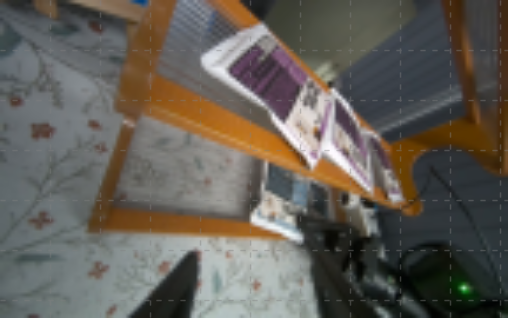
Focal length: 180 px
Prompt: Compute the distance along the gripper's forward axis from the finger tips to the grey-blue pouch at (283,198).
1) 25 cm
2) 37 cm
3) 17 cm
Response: 3

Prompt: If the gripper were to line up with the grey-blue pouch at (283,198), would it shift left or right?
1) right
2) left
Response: 1

